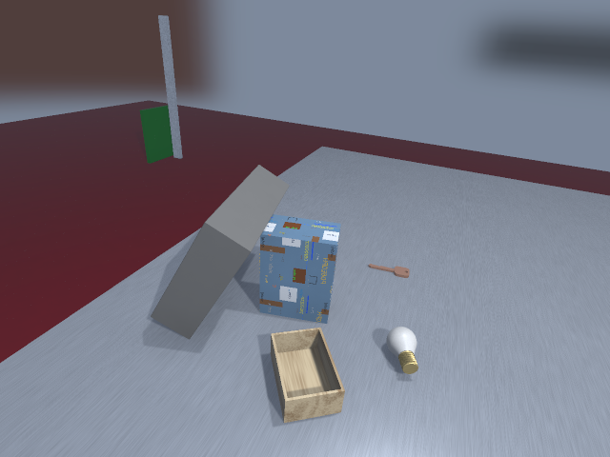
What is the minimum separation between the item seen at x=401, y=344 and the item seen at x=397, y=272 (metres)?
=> 0.112
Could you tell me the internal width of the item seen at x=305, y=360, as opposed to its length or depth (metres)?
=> 0.041
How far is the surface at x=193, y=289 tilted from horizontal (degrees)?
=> 90
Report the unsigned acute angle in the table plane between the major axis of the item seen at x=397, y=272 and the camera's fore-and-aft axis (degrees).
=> 77
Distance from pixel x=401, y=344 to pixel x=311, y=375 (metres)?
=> 0.084
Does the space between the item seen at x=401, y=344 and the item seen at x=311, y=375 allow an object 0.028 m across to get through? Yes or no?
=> yes
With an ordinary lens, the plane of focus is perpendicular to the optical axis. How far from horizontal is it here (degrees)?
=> 62
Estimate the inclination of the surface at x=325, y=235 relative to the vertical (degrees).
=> 90
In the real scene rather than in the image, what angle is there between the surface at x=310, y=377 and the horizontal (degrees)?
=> 0
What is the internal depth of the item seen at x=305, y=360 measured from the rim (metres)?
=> 0.023
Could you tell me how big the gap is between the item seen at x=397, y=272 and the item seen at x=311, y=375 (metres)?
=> 0.154
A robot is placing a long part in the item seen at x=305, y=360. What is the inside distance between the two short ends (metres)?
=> 0.062
